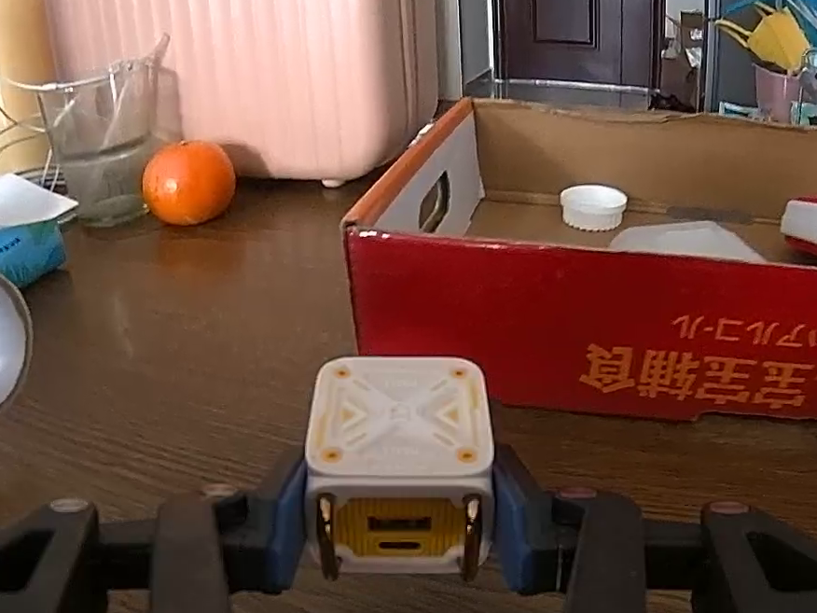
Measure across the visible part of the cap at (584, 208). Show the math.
True size ~ 4.0 cm
Endpoints: (560, 208), (626, 208)
Apparent size = 626 - 560 = 66 px
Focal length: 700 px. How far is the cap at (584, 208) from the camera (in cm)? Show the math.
Depth = focal length * true size / apparent size = 700 * 4.0 / 66 = 42.4 cm
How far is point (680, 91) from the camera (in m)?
3.791
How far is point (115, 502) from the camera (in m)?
0.225
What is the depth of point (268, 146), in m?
0.487
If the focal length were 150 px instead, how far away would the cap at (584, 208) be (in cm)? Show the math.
Depth = focal length * true size / apparent size = 150 * 4.0 / 66 = 9.1 cm
